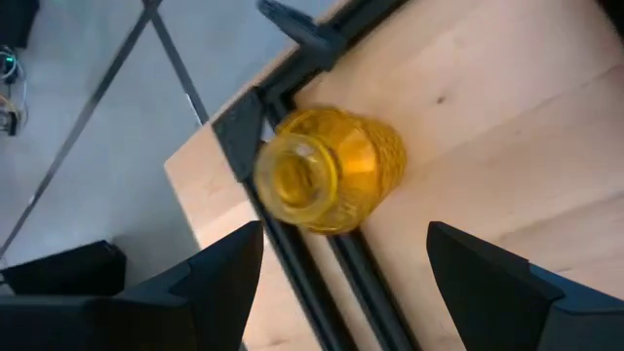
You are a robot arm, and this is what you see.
Operator: Is it point 320,278 or point 462,124 that's closer to the camera? Format: JSON
Robot: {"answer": "point 462,124"}
Operator: Is it point 26,97 or point 533,168 that's closer to the camera? Format: JSON
Robot: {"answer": "point 533,168"}
Operator: Is it point 110,244 or point 462,96 that's closer to the camera? Format: JSON
Robot: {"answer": "point 462,96"}
Operator: Is point 214,232 less than 100 mm out from the lens? Format: JSON
Robot: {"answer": false}
Operator: how far is it point 462,124 to point 26,97
[mm] Format: JSON
Robot: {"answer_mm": 3443}
